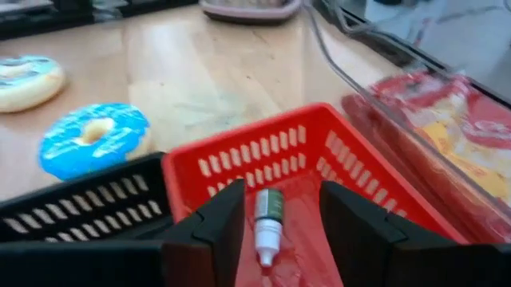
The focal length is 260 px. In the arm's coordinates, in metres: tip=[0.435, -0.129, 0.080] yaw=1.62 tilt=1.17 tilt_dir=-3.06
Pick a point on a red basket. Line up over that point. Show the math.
Red basket: at (303, 151)
Going straight down, the gripper lands at: (280, 260)
Gap right in the image ≈ 0.020 m
Gap up in the image ≈ 0.067 m
Image right, in the arm's axes = (cos(yaw), sin(yaw)) = (cos(1.62), sin(1.62)) = (-0.049, 0.999)
Image up, in the arm's axes = (-sin(yaw), cos(yaw)) = (-0.999, -0.049)
Move = gap right · image right + gap up · image up = 0.020 · (-0.049, 0.999) + 0.067 · (-0.999, -0.049) = (-0.068, 0.017) m
Target = tip + move = (0.435, -0.129) + (-0.068, 0.017) = (0.367, -0.112) m
Length of the move = √((-0.068)² + 0.017²) = 0.070 m
Lined up to begin with (within 0.02 m)? 0.070 ≥ 0.02, so no
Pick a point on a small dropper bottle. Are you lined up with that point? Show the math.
Small dropper bottle: at (268, 214)
Going straight down, the gripper lands at: (280, 260)
Gap right in the image ≈ -0.007 m
Gap up in the image ≈ 0.020 m
Image right, in the arm's axes = (cos(yaw), sin(yaw)) = (cos(1.62), sin(1.62)) = (-0.049, 0.999)
Image up, in the arm's axes = (-sin(yaw), cos(yaw)) = (-0.999, -0.049)
Move = gap right · image right + gap up · image up = -0.007 · (-0.049, 0.999) + 0.020 · (-0.999, -0.049) = (-0.020, -0.008) m
Target = tip + move = (0.435, -0.129) + (-0.020, -0.008) = (0.415, -0.137) m
Length of the move = √((-0.020)² + (-0.008)²) = 0.022 m
Lined up (within 0.02 m)? 0.022 ≥ 0.02, so no
